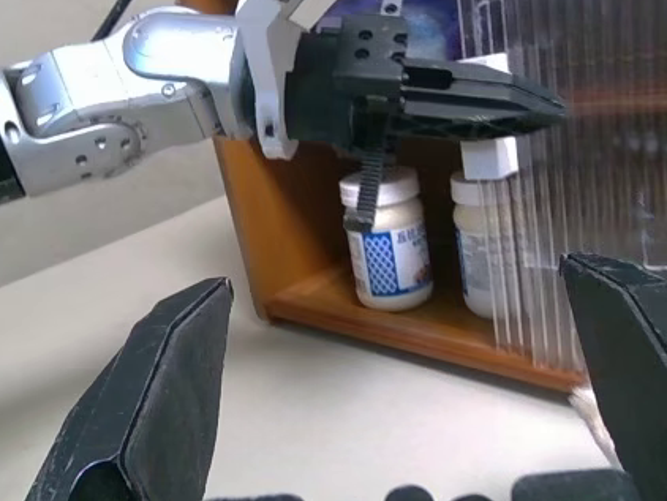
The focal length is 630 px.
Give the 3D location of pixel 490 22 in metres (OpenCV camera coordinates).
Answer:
(0.076, -0.110, 0.299)

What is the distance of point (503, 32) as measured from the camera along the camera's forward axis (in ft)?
0.97

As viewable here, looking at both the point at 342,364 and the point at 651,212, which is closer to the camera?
the point at 651,212

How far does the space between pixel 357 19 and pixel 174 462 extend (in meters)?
0.22

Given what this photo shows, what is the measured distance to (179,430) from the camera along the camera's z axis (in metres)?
0.08

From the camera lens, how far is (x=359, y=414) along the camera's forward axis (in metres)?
0.36

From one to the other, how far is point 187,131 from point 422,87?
0.10 m

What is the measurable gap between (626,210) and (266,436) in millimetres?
222

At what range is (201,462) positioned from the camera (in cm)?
8.8

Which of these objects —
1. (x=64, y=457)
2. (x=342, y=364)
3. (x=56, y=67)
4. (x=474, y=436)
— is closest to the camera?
(x=64, y=457)

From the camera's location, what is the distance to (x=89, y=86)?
24.8 centimetres

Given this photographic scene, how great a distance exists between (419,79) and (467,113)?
25 mm

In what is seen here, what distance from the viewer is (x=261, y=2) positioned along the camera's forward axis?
0.684ft

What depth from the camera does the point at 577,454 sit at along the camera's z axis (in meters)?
0.30

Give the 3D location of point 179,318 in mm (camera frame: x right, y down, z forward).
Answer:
(-22, 10, 89)

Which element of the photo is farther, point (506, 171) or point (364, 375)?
point (364, 375)

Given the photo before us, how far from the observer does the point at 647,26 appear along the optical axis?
0.26 metres

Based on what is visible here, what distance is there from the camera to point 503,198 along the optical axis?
32.8 centimetres

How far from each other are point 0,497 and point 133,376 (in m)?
0.33

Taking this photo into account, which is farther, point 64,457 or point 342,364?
point 342,364

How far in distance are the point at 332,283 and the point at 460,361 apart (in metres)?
0.15

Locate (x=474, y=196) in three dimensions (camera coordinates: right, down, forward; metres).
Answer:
(0.078, -0.029, 0.342)

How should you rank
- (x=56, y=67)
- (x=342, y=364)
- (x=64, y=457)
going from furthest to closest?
1. (x=342, y=364)
2. (x=56, y=67)
3. (x=64, y=457)
